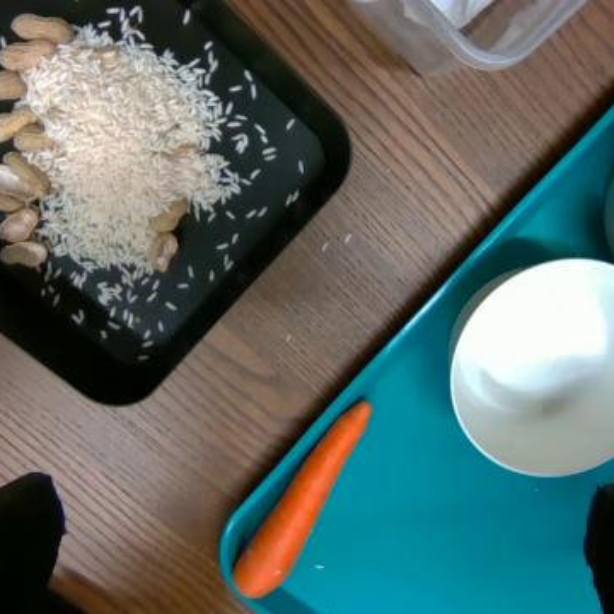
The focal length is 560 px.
Operator: How far across, left or right, is the teal plastic tray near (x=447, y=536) from the jaws? Answer in centimeters.
Robot: Right by 8.0 centimeters
Operator: What's the approach-axis offset to the teal plastic tray from the fingertips? Answer in centimeters.
Robot: Roughly 18.7 centimeters
Operator: Where is the teal plastic tray vertically relative to where my hand is pointing, in the wrist camera image? Answer in centimeters.
Robot: Down by 22.0 centimeters
Operator: The carrot within 60 centimeters of the fingers' ends?
Robot: Yes
